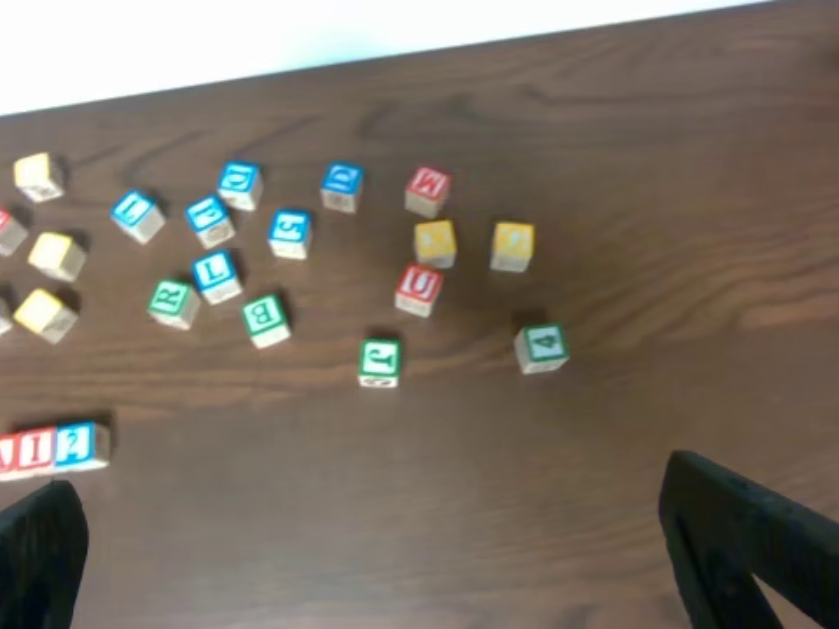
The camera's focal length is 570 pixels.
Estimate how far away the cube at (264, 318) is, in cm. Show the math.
Physical span ≈ 3.9 cm
Opposite edges: (257, 299), (274, 343)
Span in the image = √((274 - 257)² + (343 - 299)²) = 47 px
Distance = focal length · physical span / span in the image = 570 · 3.9 / 47 = 47.3 cm
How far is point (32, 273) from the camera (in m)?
0.525
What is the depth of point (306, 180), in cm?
54.5
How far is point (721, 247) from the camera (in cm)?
49.2
